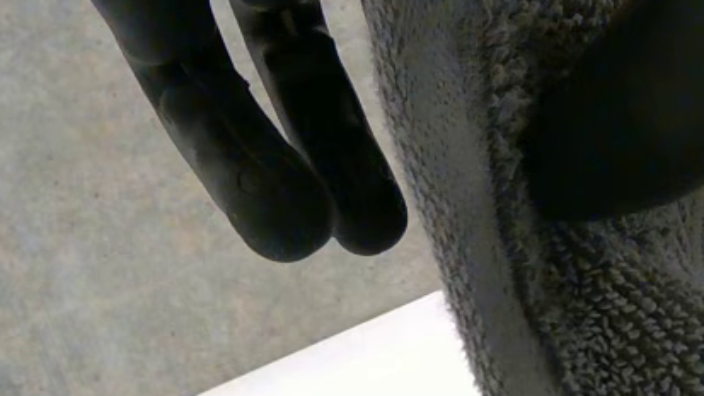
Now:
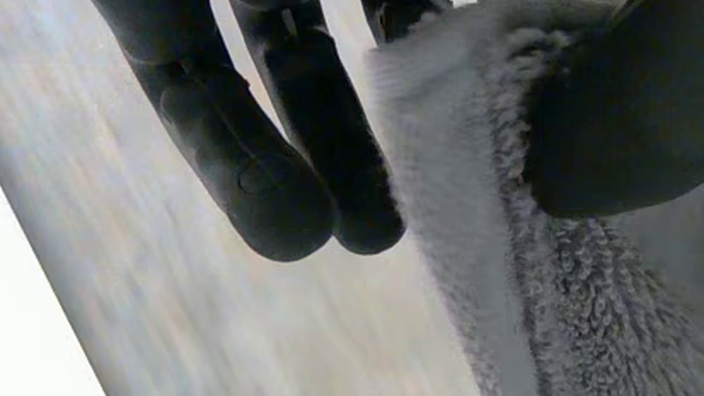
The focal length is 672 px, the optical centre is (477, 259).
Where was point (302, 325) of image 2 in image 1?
[23, 97]
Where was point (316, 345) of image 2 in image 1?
[37, 119]
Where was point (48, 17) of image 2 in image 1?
out of view
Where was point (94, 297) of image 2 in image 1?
out of view
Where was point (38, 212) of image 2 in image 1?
out of view
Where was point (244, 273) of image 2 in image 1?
out of view
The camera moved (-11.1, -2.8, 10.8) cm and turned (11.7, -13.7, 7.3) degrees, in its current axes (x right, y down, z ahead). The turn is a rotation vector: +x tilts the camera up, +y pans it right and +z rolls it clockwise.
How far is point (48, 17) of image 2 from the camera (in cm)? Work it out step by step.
Same point in image 1: out of view, so can't triangulate
Depth ≈ 60.8 cm
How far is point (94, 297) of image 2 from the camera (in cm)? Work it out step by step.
Same point in image 1: out of view, so can't triangulate
Depth ≈ 59.4 cm
